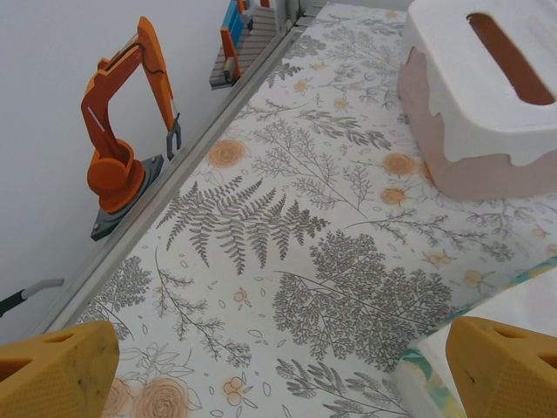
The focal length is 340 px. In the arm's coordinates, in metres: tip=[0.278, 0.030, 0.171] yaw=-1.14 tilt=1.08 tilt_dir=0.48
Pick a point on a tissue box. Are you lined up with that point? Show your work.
Tissue box: pixel (479, 73)
Spot straight below the gripper: (306, 409)
Gap right in the picture ≈ 0.151 m
Gap up in the picture ≈ 0.217 m
Picture right, in the arm's axes = (cos(yaw), sin(yaw)) = (cos(-1.14), sin(-1.14)) = (0.418, -0.909)
Picture up, in the arm's axes = (-sin(yaw), cos(yaw)) = (0.909, 0.418)
Move = gap right * picture right + gap up * picture up = 0.151 * (0.418, -0.909) + 0.217 * (0.909, 0.418) = (0.260, -0.047) m
Goal = tip + move = (0.278, 0.030) + (0.260, -0.047) = (0.538, -0.017) m
Distance to move = sqrt(0.260^2 + (-0.047)^2) = 0.264 m
Lined up (within 0.02 m)? 0.264 >= 0.02, so no
